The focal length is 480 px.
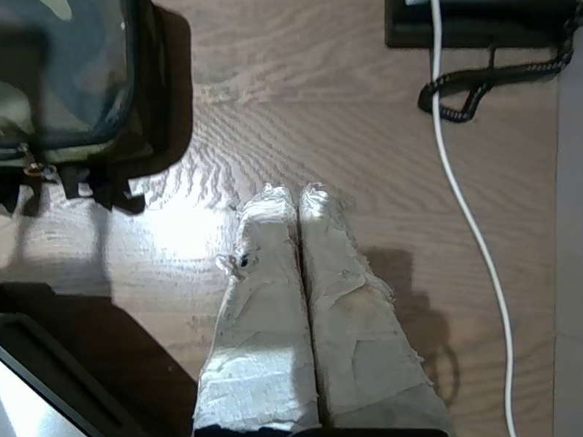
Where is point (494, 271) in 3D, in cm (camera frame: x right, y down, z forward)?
(25.8, 6.8, 62.7)

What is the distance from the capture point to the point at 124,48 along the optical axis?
17.21 inches

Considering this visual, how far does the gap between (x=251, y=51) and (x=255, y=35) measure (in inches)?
0.84

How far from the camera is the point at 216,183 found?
23.91 inches

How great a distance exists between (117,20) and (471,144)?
44.5 centimetres

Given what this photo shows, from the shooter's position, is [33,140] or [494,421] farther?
[494,421]

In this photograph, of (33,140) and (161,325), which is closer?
(33,140)

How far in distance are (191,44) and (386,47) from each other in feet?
0.825

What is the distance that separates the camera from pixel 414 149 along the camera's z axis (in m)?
0.625

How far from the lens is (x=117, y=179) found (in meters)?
0.600

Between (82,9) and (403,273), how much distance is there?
0.467 metres

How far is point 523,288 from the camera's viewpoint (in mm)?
632

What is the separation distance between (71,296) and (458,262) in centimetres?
50.0

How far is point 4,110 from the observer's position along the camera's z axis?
16.78 inches

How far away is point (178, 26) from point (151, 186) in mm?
210

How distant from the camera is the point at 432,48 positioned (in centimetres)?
62.2

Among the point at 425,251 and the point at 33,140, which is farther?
the point at 425,251

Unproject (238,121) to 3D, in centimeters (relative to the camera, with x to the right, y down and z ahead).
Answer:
(-6.8, -12.5, 61.2)

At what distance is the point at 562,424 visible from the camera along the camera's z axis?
0.624m

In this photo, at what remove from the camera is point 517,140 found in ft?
2.076

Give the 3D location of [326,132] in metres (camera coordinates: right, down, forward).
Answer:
(0.044, -0.110, 0.619)
